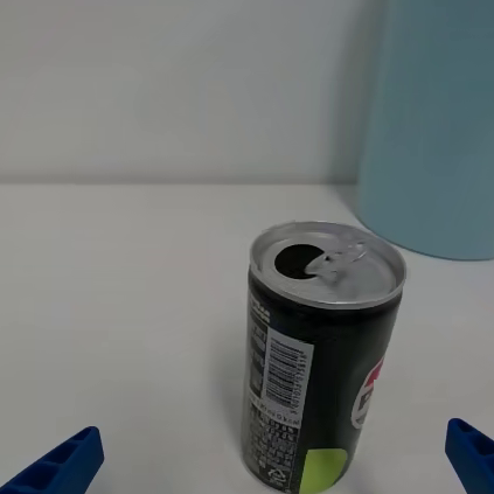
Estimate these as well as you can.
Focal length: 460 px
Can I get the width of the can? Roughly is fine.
approx. 48 mm
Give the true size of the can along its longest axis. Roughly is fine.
approx. 111 mm
